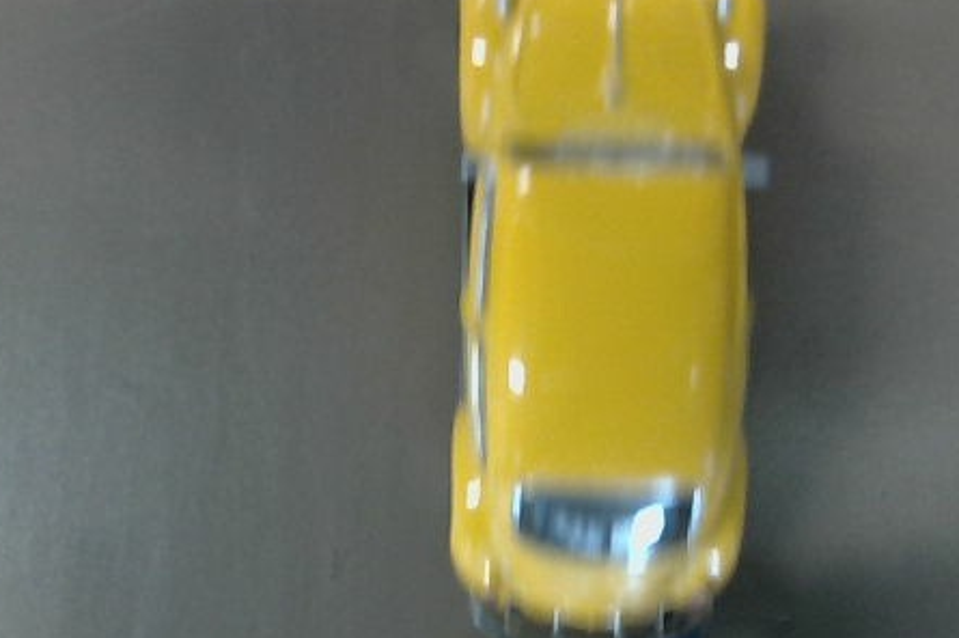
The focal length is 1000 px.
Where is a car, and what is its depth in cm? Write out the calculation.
Position in the image: (606, 335)
Edge pixels: (462, 287), (749, 292)
Span in the image = sqrt((749 - 462)^2 + (292 - 287)^2) = 287 px
True span ≈ 4.4 cm
Depth = focal length * true span / span in the image = 1000 * 4.4 / 287 = 15.3 cm
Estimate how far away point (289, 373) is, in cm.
18.4
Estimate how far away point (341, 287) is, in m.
0.183
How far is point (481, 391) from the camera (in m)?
0.152
